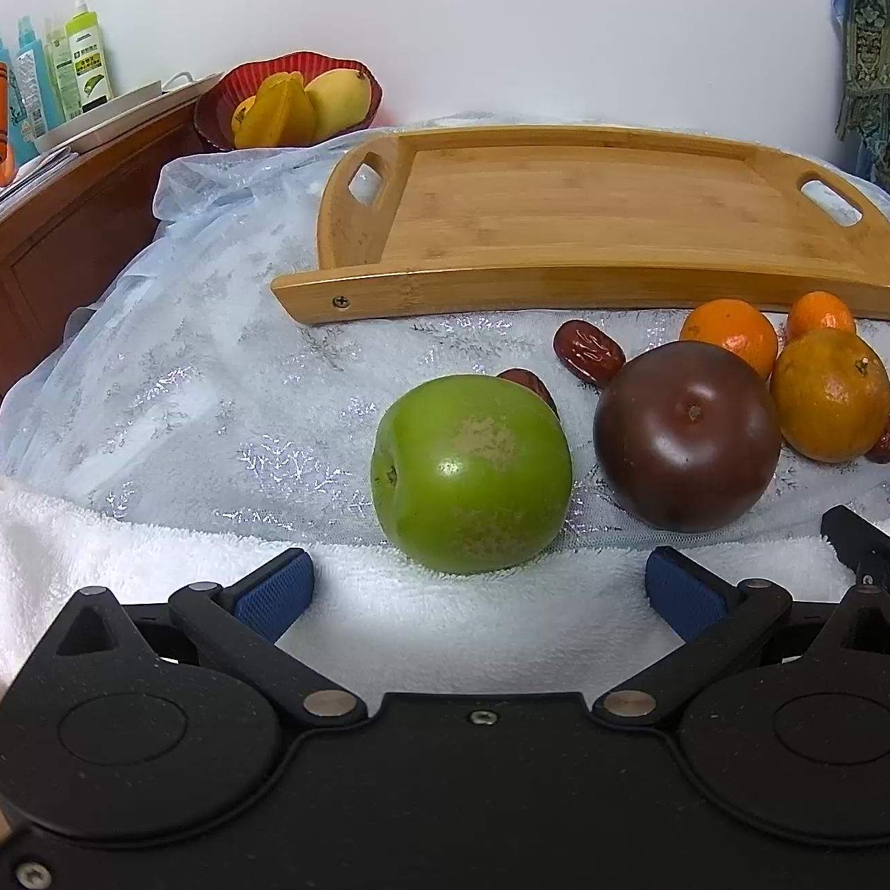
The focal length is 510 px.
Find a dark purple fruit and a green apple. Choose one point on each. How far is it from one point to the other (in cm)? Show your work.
Dark purple fruit: at (684, 434), depth ~ 14.2 cm
Green apple: at (472, 467), depth ~ 12.3 cm
Difference across the image ~ 6.2 cm
Depth difference = 14.2 - 12.3 = 1.9 cm
Straight-line distance = sqrt(difference across the image**2 + depth difference**2) = sqrt(6.2**2 + 1.9**2) = 6.5 cm
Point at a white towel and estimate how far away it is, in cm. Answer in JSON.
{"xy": [567, 619], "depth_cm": 13.1}
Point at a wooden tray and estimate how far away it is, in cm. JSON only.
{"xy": [479, 218], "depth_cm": 28.7}
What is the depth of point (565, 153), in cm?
37.0
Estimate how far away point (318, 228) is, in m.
0.237
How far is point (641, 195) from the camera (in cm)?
30.9
